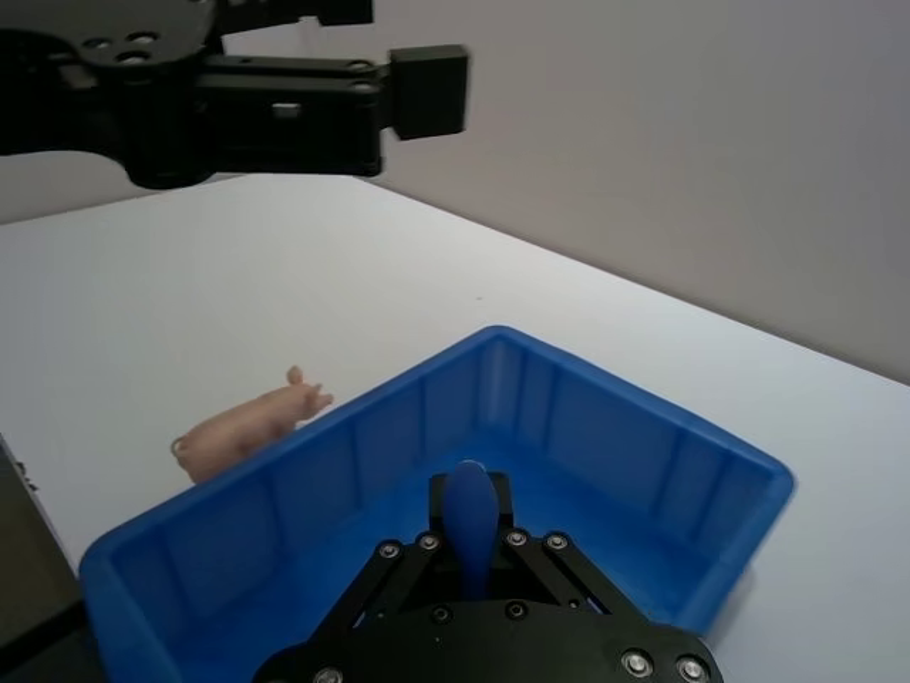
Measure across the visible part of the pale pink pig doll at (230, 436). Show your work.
True span ≈ 8.4 cm
Edges: (181, 467), (317, 384)
Apparent span = √((317 − 181)² + (467 − 384)²) = 159 px
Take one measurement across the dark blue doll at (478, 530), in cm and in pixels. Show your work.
True span ≈ 1.4 cm
Edges: (444, 530), (498, 530)
Apparent span = 498 − 444 = 54 px
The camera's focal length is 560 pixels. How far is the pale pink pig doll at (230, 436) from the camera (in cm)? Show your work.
Distance = focal length × true span / apparent span = 560 × 8.4 / 159 = 29.6 cm
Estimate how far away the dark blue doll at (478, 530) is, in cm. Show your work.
Distance = focal length × true span / apparent span = 560 × 1.4 / 54 = 14.5 cm
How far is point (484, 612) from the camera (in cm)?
11.0
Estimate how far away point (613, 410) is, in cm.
29.5
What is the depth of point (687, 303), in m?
0.514
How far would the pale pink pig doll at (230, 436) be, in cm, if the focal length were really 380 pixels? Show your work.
Distance = focal length × true span / apparent span = 380 × 8.4 / 159 = 20.1 cm
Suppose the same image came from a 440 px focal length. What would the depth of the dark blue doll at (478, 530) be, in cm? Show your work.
Distance = focal length × true span / apparent span = 440 × 1.4 / 54 = 11.4 cm
